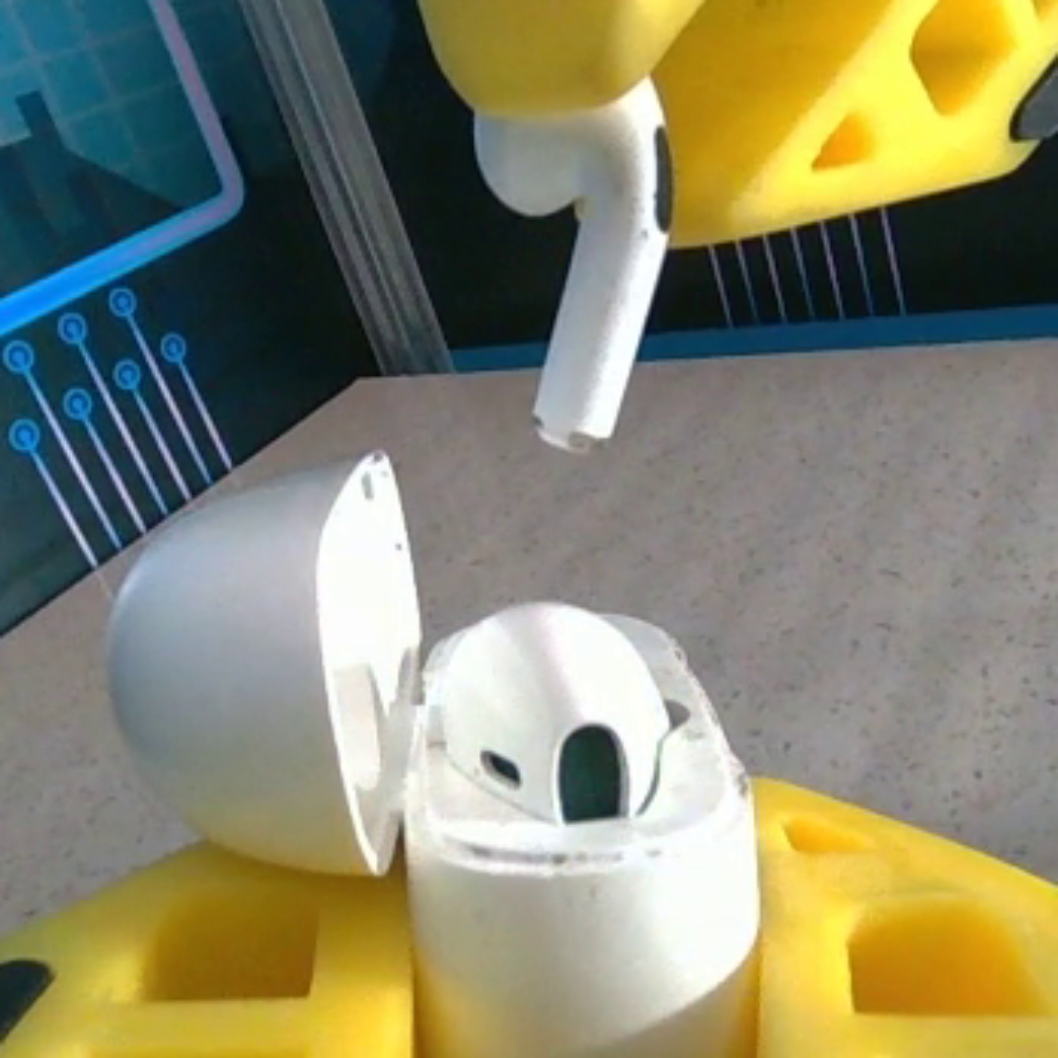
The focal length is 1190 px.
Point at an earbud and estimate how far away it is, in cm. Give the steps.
Location: (603, 162)
Endpoints: (566, 117), (623, 391)
Apparent size = sqrt((623 - 566)^2 + (391 - 117)^2) = 280 px
Real size: about 2.0 cm
Depth = focal length * real size / apparent size = 1190 * 2.0 / 280 = 8.5 cm
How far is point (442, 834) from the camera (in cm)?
6.2
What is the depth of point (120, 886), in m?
0.070
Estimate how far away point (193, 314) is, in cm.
73.7
